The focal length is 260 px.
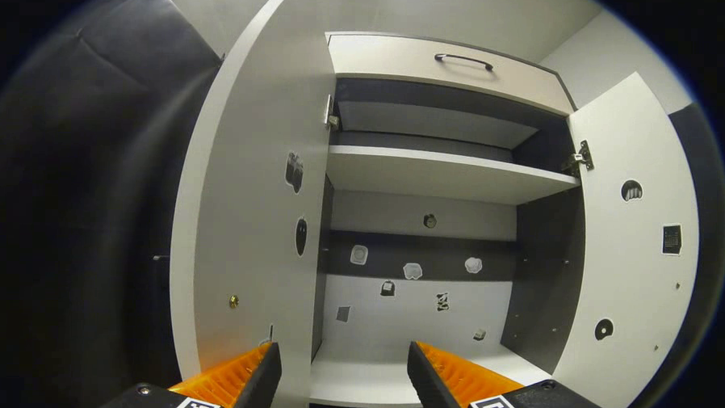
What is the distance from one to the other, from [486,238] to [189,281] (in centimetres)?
58.4

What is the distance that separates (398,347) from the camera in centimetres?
49.1

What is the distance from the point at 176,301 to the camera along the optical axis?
0.075 m

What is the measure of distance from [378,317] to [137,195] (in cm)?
60.0

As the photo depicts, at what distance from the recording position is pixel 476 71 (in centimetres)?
40.0

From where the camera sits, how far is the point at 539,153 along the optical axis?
46.2 centimetres

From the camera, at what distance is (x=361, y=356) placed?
47.5 cm

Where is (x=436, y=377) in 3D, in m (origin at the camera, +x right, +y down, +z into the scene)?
(0.036, 0.086, 0.087)

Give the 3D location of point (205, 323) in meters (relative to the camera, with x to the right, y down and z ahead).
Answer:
(-0.063, 0.053, 0.079)

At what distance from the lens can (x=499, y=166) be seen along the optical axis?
33.5 centimetres

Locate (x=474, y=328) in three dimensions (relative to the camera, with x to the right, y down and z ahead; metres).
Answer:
(0.269, 0.316, 0.495)

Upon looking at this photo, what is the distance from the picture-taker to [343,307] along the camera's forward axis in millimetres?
517

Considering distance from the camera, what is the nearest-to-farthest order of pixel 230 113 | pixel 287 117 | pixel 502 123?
pixel 230 113 < pixel 287 117 < pixel 502 123

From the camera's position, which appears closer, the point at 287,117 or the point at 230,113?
the point at 230,113

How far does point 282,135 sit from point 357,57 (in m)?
0.347

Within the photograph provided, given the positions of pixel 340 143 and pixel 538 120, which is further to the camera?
pixel 340 143

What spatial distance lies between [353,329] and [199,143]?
0.539 metres

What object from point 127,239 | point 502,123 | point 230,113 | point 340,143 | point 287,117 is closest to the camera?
point 230,113

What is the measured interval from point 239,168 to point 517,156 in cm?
65.1

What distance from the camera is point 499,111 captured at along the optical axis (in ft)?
1.419

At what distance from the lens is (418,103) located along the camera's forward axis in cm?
46.1

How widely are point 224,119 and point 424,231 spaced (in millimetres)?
504

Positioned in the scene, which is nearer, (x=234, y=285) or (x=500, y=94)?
(x=234, y=285)
